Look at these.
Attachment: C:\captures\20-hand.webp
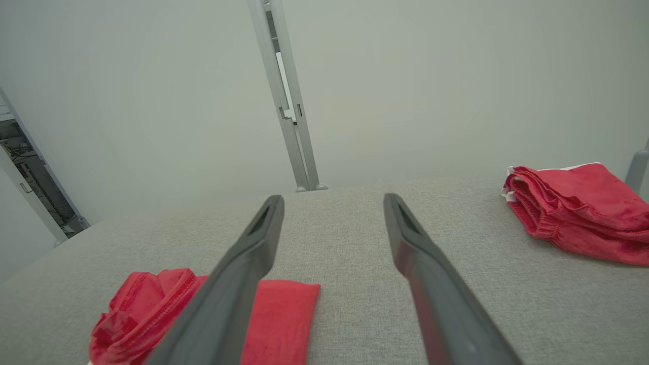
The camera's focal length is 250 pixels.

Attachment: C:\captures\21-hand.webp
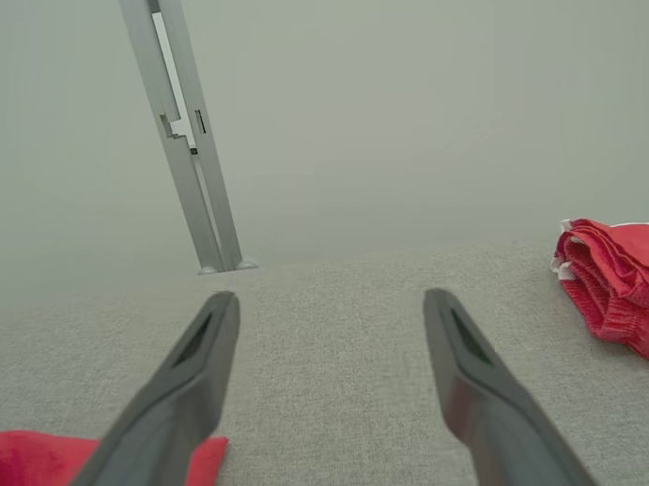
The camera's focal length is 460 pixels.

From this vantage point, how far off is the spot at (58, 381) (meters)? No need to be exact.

around 0.34 meters

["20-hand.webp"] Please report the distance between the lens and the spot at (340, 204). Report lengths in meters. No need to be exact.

around 0.43 meters

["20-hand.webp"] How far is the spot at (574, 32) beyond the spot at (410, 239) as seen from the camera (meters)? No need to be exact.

around 0.48 meters

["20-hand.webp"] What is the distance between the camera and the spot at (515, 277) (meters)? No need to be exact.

around 0.24 meters

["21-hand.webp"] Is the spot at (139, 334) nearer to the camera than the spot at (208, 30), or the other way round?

the spot at (139, 334)

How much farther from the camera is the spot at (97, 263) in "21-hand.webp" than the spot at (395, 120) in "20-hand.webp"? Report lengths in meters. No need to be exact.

0.11 meters

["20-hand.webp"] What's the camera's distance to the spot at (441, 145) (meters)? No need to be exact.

around 0.72 meters

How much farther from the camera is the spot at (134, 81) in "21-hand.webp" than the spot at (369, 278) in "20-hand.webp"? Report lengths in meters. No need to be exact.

0.43 meters

